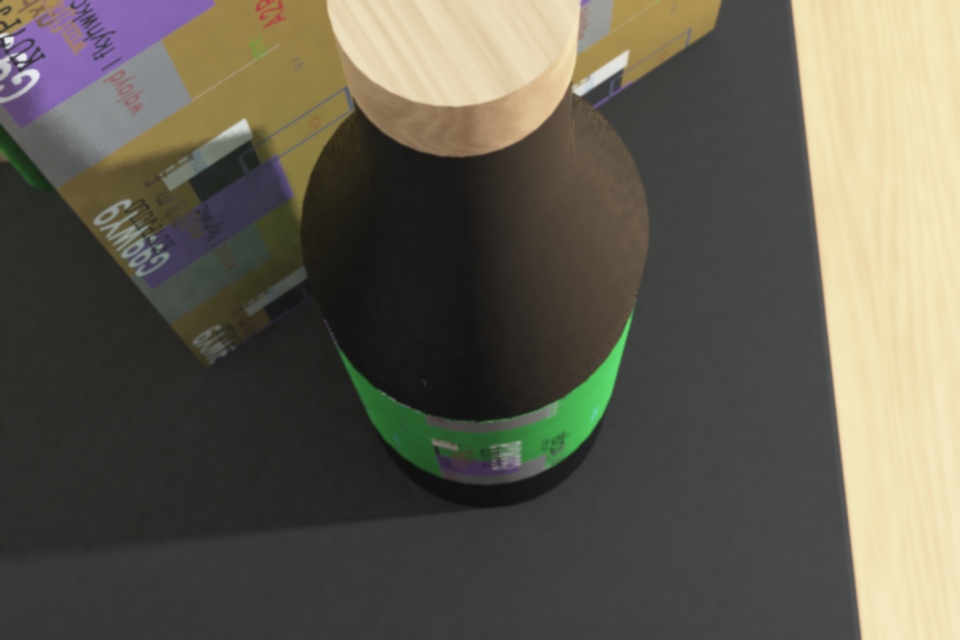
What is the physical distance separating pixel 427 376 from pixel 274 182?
85 mm

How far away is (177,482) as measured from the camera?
414 mm

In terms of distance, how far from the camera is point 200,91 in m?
0.286

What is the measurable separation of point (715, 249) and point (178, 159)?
16.8 cm

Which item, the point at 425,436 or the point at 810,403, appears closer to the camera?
the point at 425,436

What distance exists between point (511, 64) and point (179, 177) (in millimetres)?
134

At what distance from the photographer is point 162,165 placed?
302 mm

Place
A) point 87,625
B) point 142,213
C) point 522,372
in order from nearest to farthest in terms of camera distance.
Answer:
point 522,372, point 142,213, point 87,625

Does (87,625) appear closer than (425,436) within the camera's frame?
No

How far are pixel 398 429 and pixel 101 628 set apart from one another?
117mm

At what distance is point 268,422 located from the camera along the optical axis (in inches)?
16.43

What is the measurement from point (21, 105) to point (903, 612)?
851 mm

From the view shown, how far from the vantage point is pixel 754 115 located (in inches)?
17.11

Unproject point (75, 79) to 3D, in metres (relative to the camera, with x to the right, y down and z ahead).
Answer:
(-0.063, -0.037, 0.256)

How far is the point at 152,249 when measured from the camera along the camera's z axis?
1.093 ft

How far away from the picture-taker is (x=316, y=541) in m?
0.410

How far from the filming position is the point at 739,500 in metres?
0.410

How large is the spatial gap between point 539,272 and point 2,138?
19.3 cm

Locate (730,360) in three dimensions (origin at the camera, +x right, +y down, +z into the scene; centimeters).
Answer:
(6.3, 1.0, 41.9)

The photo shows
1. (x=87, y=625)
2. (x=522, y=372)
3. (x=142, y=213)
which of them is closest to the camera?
(x=522, y=372)

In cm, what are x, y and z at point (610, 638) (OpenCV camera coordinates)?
(3.2, 7.7, 40.2)

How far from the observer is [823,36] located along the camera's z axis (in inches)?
43.41

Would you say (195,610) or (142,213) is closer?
(142,213)
